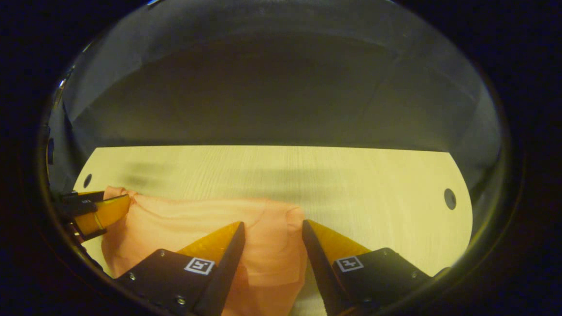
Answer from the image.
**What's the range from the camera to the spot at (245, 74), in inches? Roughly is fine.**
approx. 6 in

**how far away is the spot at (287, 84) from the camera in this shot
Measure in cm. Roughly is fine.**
approx. 17 cm

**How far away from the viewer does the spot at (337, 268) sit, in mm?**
approx. 61 mm

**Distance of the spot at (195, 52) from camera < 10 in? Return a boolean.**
true

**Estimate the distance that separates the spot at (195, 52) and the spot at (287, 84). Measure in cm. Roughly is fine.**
approx. 12 cm

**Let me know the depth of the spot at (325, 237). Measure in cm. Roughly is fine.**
approx. 11 cm

